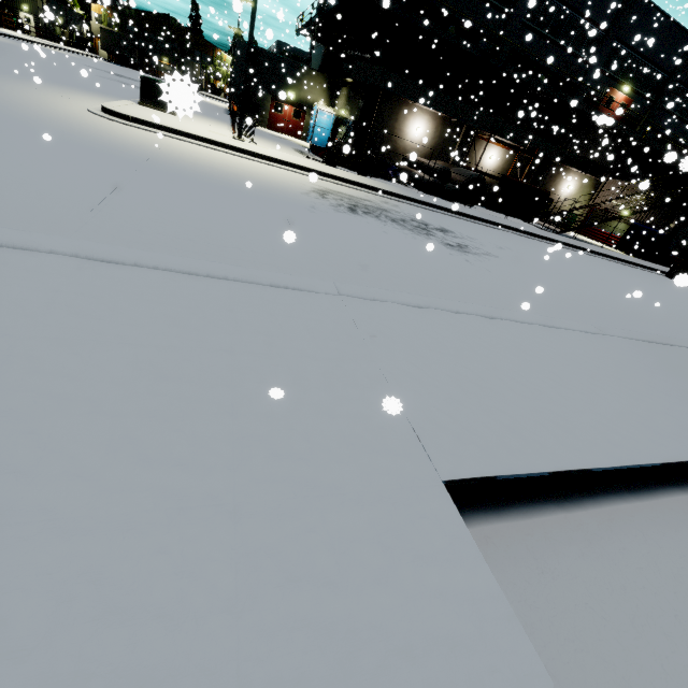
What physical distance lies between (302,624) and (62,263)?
3.27 m

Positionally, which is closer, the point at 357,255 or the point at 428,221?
the point at 357,255

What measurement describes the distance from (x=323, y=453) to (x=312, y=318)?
5.33ft

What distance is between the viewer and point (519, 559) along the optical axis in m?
2.40

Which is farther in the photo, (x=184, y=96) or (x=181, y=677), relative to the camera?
(x=184, y=96)

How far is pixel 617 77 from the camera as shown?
26422 mm

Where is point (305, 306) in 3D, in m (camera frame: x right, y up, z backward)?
(-0.40, 0.39, -3.58)

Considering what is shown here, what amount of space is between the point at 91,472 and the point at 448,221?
596 inches

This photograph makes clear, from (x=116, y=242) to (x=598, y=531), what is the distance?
18.7ft

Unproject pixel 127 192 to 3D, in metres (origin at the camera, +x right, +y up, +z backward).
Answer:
(-3.62, 2.52, -5.75)

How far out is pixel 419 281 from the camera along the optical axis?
639 centimetres

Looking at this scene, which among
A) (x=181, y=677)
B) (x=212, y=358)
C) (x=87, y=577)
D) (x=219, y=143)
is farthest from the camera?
(x=219, y=143)

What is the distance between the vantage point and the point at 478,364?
3.62 m

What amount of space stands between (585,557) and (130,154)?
10.7 metres

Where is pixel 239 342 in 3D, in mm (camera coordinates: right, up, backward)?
(-836, 13, -2742)

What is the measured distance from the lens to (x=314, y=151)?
2172 centimetres

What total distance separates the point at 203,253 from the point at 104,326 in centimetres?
241

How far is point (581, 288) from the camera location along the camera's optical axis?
10539mm

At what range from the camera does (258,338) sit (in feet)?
9.44

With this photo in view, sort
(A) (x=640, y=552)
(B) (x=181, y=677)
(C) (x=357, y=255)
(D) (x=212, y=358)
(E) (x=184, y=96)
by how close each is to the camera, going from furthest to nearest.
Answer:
(C) (x=357, y=255)
(A) (x=640, y=552)
(D) (x=212, y=358)
(E) (x=184, y=96)
(B) (x=181, y=677)

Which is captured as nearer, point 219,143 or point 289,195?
point 289,195

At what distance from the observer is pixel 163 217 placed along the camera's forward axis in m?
5.29

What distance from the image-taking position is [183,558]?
141 cm
